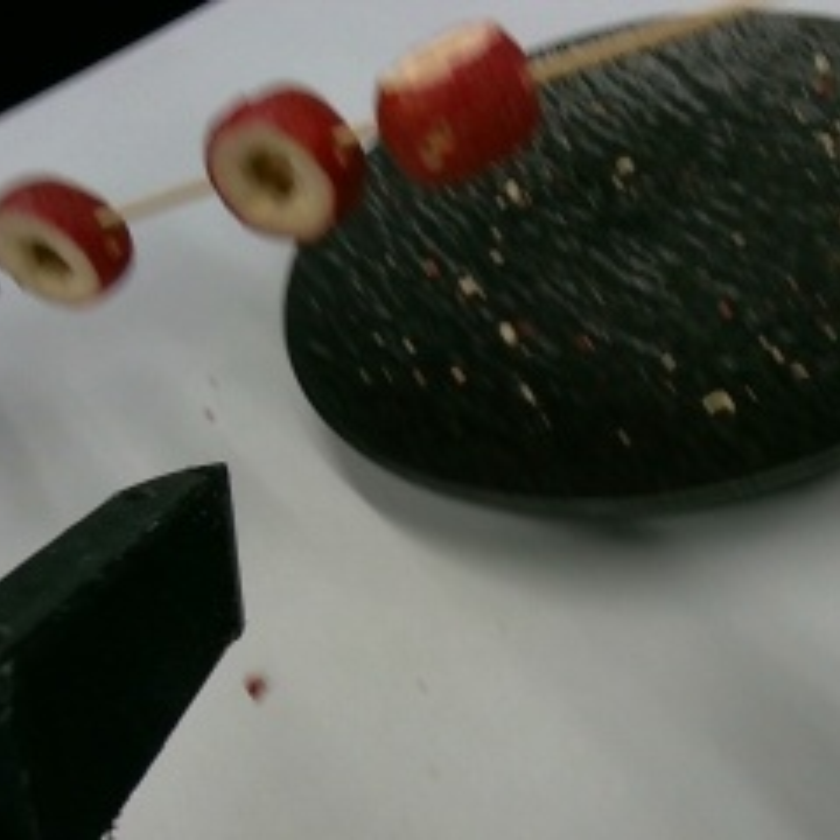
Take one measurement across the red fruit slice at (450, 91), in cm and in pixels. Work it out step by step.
Physical size ≈ 2.3 cm
Opposite edges: (426, 47), (490, 164)
Size in the image = √((490 - 426)² + (164 - 47)²) = 133 px
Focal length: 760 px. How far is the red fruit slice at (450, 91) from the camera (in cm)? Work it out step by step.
Distance from the camera = focal length · physical size / size in the image = 760 · 2.3 / 133 = 13.1 cm
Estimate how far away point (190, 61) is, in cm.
43.3
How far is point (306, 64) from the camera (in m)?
0.388
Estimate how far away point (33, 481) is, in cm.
23.8
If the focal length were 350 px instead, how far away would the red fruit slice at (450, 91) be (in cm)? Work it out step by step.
Distance from the camera = focal length · physical size / size in the image = 350 · 2.3 / 133 = 6.1 cm
